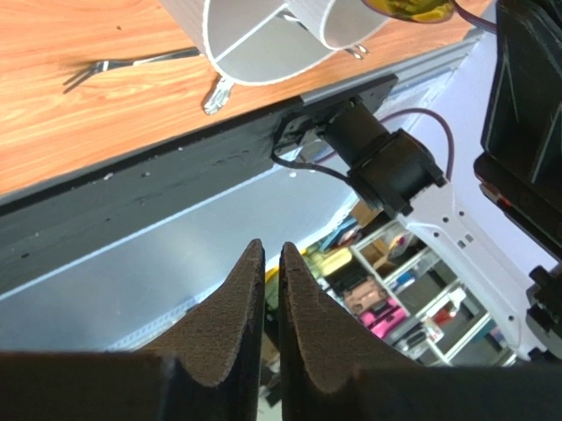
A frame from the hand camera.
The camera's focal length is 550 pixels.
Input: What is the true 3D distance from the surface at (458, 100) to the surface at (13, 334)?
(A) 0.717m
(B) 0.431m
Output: A
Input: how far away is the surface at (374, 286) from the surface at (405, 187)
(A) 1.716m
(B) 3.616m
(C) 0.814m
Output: B
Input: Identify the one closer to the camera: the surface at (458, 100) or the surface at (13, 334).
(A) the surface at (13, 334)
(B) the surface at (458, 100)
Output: A
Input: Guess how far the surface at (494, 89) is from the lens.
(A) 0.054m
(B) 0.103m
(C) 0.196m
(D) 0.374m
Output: C
